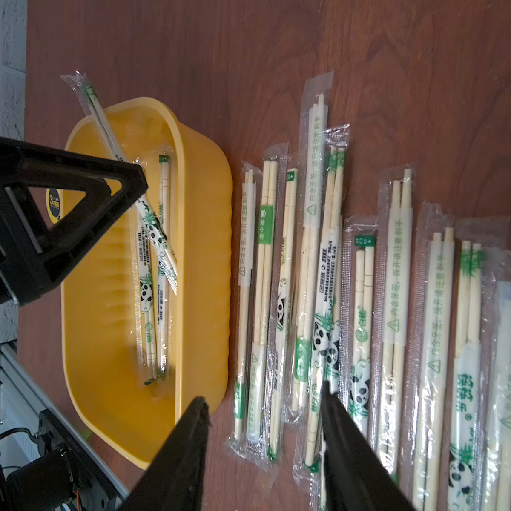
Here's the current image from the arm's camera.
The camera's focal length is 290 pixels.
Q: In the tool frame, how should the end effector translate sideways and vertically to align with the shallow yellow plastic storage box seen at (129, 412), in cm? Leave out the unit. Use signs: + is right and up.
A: (-13.0, -15.0)
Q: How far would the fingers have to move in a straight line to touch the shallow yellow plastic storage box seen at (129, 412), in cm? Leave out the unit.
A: 22.7
